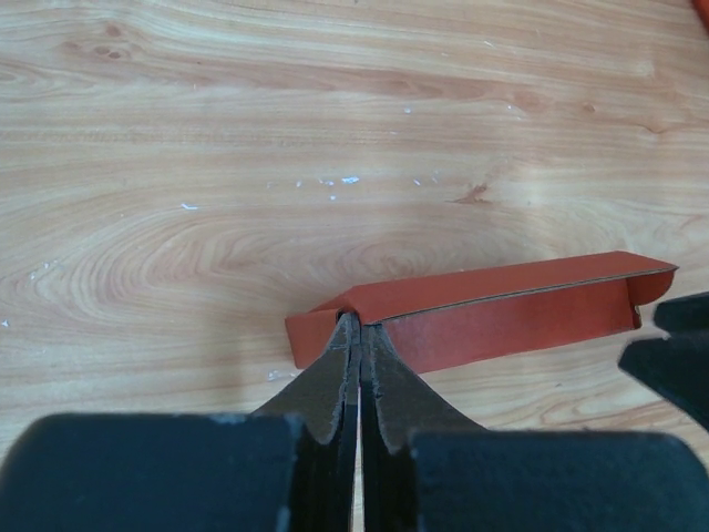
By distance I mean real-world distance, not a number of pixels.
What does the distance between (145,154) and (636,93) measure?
0.315 m

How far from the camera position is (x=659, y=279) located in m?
0.182

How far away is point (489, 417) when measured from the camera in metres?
0.254

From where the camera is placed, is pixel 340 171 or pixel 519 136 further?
pixel 519 136

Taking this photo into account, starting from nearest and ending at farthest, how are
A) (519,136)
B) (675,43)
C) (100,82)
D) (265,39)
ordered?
(100,82) → (265,39) → (519,136) → (675,43)

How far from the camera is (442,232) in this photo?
0.850ft

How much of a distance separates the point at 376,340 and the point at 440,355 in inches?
2.55

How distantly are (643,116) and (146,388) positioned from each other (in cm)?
34.7

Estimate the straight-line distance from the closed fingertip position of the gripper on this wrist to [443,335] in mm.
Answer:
44

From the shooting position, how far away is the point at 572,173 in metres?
0.295

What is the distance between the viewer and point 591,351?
283mm

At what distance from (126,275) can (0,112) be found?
8.2 centimetres

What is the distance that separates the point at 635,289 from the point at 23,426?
247 mm

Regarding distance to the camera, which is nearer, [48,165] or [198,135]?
[48,165]

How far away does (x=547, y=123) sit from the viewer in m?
0.293

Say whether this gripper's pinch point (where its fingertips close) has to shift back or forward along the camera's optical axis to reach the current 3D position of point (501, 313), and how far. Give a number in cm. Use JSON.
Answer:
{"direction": "forward", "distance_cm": 3.5}

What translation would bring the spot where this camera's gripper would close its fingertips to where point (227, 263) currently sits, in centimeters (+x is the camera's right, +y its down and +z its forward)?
(-5.9, -2.0, 7.0)

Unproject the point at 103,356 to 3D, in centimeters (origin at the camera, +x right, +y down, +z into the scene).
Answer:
(-10.3, 3.7, 19.8)

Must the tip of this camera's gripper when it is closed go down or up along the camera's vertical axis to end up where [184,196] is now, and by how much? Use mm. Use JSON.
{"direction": "up", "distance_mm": 50}

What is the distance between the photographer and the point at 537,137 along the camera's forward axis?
0.949 ft

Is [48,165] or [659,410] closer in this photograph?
[48,165]

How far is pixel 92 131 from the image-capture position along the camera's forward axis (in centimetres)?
20.8

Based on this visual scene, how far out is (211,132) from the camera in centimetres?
22.4

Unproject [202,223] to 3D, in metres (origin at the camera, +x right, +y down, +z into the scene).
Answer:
(-0.069, -0.019, 0.218)

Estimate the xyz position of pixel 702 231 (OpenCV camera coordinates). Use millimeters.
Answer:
(246, -25, 330)

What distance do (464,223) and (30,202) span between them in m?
0.205

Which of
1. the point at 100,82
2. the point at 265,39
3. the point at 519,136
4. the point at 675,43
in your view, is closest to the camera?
the point at 100,82
